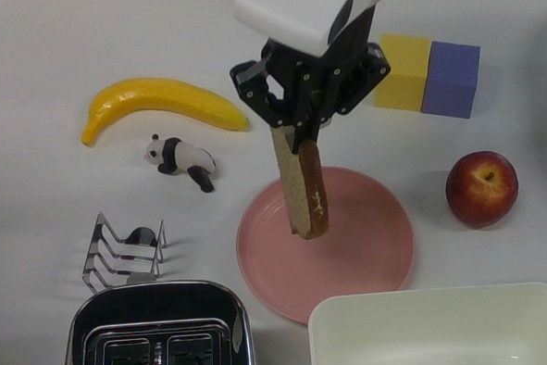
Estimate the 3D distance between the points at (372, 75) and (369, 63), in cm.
1.0
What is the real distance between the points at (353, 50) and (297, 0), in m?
0.095
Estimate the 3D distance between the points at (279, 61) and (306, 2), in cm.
10.9
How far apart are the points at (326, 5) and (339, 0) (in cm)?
0.9
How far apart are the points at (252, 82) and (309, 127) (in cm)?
8.7
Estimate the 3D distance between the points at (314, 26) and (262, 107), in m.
0.152
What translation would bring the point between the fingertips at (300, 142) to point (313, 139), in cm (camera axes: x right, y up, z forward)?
1.2, 0.0, -1.4
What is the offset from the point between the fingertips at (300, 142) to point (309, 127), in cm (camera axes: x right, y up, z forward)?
0.9, 0.9, -2.1
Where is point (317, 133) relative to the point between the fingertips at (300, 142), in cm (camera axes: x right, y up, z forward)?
1.6, 0.4, -1.9
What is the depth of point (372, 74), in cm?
66.5
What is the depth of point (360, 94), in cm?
68.1
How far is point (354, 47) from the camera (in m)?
0.598
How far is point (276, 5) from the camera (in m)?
0.508
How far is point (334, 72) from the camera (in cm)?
63.6
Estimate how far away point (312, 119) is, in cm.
69.6
